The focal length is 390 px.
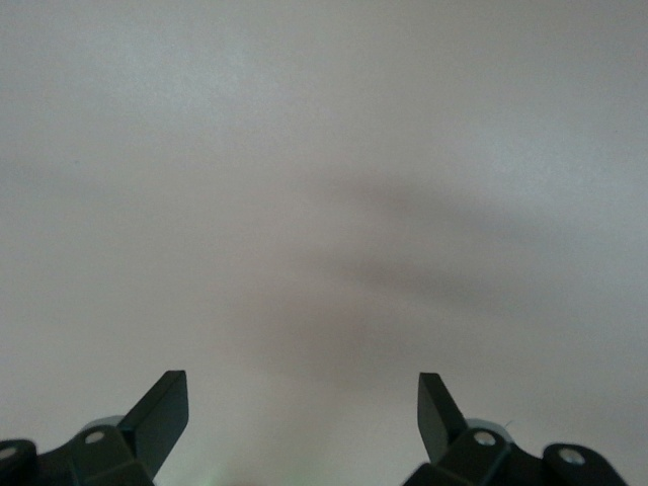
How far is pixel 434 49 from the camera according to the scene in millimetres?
460

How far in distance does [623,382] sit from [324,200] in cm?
50.0

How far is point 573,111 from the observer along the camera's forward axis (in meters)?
0.469

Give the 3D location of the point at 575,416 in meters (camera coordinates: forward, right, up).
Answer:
(0.577, 0.368, -0.249)

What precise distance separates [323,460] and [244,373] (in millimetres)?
193

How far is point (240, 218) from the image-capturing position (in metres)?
0.528

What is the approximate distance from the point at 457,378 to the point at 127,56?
63.2 cm

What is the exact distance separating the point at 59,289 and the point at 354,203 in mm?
447

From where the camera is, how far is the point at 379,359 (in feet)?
1.875

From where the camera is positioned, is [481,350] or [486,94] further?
[481,350]

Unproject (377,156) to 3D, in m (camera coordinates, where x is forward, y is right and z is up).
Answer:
(0.495, 0.063, 0.116)

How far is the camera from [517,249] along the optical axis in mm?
519

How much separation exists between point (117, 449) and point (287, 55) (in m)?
0.469

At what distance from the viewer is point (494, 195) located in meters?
0.501

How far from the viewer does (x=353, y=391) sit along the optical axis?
0.588 m

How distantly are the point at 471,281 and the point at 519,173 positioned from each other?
0.153m

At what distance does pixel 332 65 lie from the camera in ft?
1.541

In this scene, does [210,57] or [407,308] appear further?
[407,308]

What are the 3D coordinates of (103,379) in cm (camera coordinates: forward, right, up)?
(60.5, -34.6, -20.3)

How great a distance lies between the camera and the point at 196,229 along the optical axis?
21.06 inches

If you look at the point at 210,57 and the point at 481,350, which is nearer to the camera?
the point at 210,57
